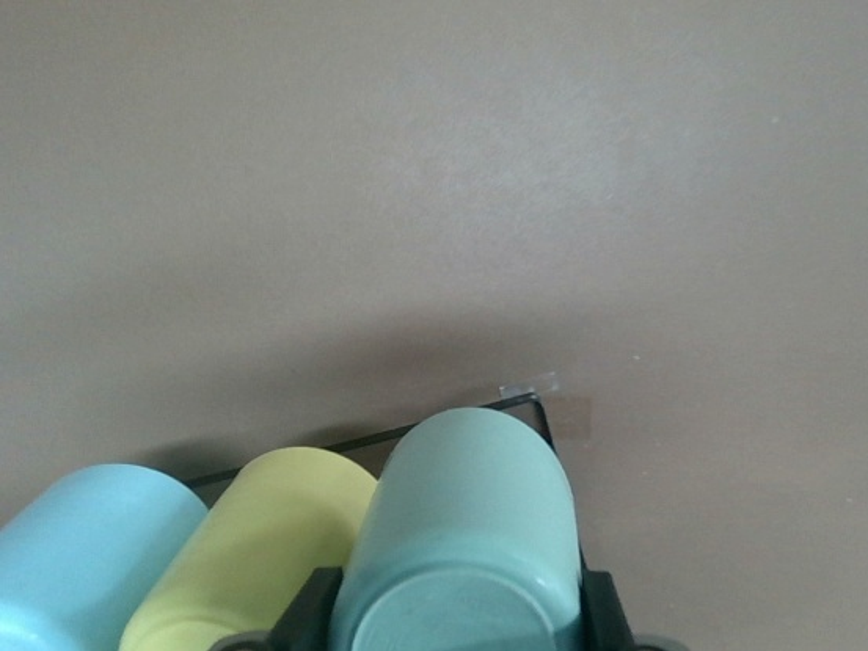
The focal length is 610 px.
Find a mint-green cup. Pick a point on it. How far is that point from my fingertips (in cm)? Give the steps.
Where the fingertips would meet: at (466, 599), depth ≈ 16.4 cm
Mint-green cup: at (465, 541), depth ≈ 13.6 cm
Forward = object depth − fingertip depth = 13.6 − 16.4 = -2.8 cm
Right of the fingertips ≈ 0.2 cm
Down from the fingertips ≈ -2.3 cm
Total distance = √(forward² + right² + down²) = √((-2.8)² + 0.2² + (-2.3)²) = 3.6 cm
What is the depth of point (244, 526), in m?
0.195
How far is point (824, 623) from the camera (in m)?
0.358
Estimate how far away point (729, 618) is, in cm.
35.4
